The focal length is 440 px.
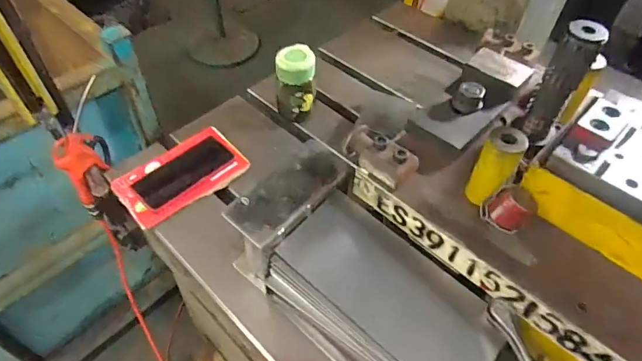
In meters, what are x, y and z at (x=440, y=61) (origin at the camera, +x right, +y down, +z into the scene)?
(0.266, -0.265, 0.994)

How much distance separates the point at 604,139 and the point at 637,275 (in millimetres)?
147

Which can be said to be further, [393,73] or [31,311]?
[31,311]

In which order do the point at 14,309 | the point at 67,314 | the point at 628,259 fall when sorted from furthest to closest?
the point at 67,314 > the point at 14,309 > the point at 628,259

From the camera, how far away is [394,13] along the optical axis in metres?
1.08

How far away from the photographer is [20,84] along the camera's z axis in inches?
24.68

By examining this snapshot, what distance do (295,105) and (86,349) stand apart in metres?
1.17

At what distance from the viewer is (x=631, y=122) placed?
504 mm

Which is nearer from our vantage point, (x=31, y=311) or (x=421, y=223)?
(x=421, y=223)

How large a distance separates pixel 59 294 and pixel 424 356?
42.60 inches

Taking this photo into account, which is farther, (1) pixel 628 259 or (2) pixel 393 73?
(2) pixel 393 73

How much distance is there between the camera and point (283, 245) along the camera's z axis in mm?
530

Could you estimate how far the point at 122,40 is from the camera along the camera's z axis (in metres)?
0.89

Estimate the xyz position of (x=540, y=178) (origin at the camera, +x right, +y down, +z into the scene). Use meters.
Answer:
(0.249, -0.003, 0.515)

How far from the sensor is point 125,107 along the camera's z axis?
3.346 ft

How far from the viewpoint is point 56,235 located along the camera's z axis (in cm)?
107.5

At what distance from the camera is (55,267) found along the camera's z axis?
3.634ft

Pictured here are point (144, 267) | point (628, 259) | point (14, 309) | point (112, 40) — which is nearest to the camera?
point (628, 259)

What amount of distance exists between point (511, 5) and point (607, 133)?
1.804 feet

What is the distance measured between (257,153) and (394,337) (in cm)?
39.7

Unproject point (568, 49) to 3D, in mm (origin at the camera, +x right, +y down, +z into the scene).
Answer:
(258, -137, 473)

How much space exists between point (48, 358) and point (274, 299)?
1135 millimetres

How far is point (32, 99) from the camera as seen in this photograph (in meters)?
0.65
